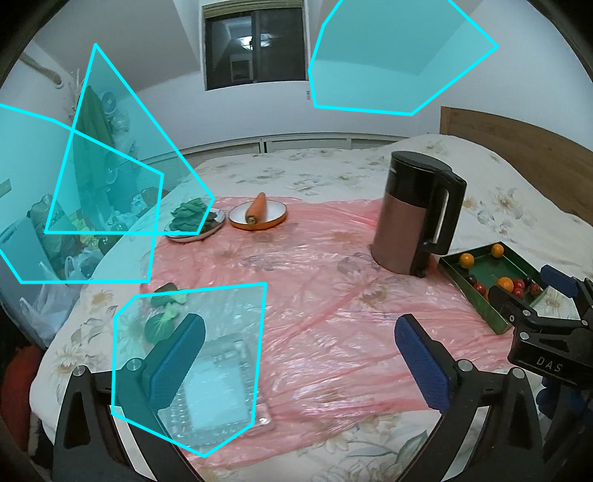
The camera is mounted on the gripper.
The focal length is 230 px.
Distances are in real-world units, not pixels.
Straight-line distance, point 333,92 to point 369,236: 1.81 meters.
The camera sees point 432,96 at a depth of 1.51 meters.
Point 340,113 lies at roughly 1.81 meters from the camera.
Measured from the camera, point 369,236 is 0.56 meters away.
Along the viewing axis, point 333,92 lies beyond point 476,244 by 1.20 meters.
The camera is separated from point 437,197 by 0.34 meters.
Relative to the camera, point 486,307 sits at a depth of 0.30 meters.
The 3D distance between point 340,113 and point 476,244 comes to 1.82 meters.
